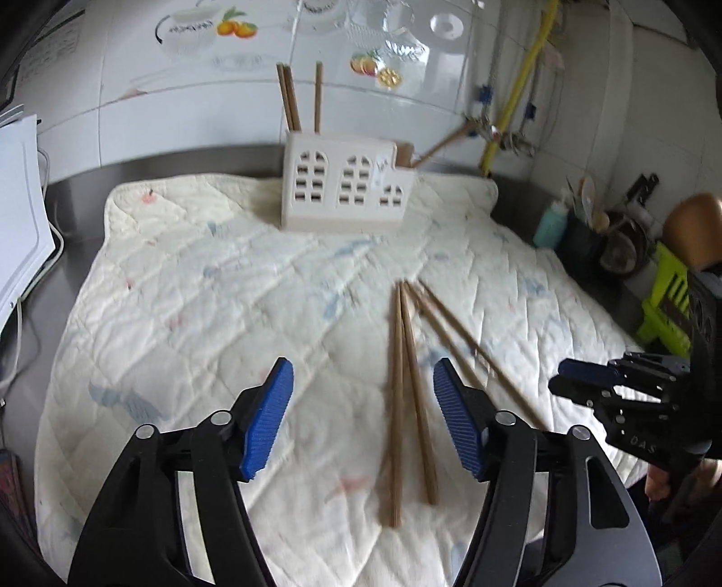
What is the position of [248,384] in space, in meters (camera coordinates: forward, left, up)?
(0.184, 0.084, -0.067)

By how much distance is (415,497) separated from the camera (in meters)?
0.137

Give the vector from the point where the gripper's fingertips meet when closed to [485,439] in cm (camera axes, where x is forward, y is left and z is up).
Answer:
(-6.3, -3.6, -0.8)

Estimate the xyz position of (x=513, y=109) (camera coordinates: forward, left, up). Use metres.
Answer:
(0.456, -0.334, 0.406)

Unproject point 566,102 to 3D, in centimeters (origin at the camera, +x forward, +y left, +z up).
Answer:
(45.5, -53.4, 50.0)

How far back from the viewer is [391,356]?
231 millimetres

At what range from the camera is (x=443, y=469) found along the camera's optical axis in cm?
15.4

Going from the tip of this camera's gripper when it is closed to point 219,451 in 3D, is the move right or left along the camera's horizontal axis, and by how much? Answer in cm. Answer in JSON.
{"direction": "left", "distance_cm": 3.7}

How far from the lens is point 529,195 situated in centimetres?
65.0

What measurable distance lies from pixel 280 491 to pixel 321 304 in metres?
0.177

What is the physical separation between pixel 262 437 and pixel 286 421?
103 mm

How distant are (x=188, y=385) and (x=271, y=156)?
361 millimetres

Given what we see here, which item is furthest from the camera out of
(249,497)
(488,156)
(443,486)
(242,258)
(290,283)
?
(488,156)

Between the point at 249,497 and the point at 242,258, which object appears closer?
the point at 249,497

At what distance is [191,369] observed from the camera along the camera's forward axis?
180 millimetres

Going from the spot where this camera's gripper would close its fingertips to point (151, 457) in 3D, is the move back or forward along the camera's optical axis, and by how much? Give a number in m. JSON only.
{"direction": "back", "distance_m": 0.082}

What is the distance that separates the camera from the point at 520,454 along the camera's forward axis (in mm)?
56

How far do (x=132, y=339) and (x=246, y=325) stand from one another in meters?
0.115

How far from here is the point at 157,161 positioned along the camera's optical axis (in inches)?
12.27

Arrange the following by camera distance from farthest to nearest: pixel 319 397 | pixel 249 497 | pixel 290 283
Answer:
pixel 290 283, pixel 319 397, pixel 249 497

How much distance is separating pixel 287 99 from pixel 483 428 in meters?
0.350

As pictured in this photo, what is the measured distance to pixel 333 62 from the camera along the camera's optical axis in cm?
33.6

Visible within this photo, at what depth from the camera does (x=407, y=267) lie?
0.354 m

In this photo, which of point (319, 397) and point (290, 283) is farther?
point (290, 283)

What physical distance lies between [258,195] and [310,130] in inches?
5.57

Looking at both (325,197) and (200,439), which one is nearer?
(200,439)

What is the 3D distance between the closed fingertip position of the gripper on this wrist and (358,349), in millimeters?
103
